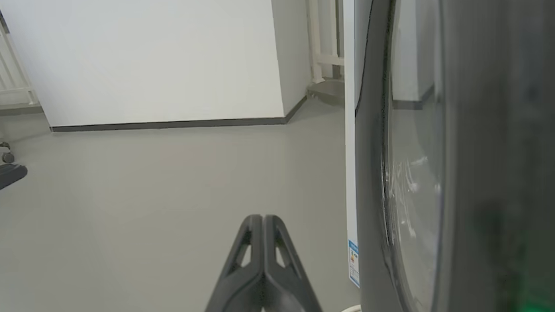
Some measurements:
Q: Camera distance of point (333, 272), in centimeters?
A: ~73.8 cm
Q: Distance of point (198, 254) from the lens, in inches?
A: ~32.2 in
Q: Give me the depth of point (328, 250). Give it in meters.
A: ~0.791 m
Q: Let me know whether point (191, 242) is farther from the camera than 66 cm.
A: Yes
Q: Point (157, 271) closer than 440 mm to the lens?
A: No
